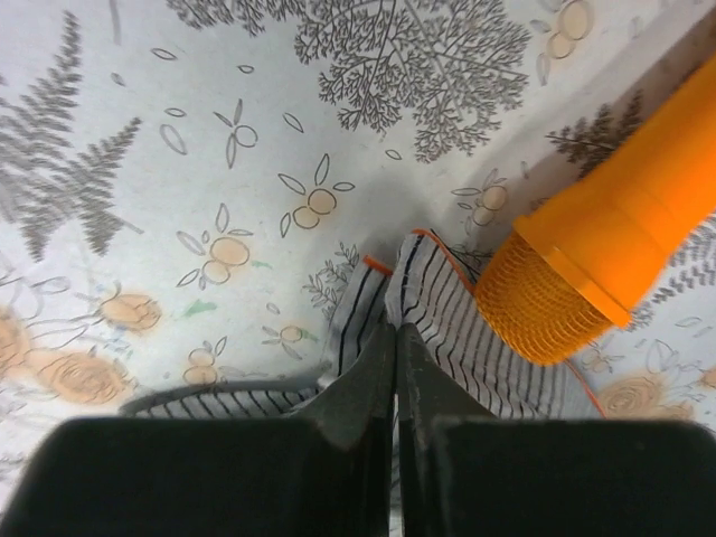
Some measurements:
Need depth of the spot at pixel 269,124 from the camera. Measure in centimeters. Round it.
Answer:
15 centimetres
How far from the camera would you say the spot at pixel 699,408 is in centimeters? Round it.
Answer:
26 centimetres
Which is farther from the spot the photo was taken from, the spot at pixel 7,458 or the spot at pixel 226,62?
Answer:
the spot at pixel 7,458
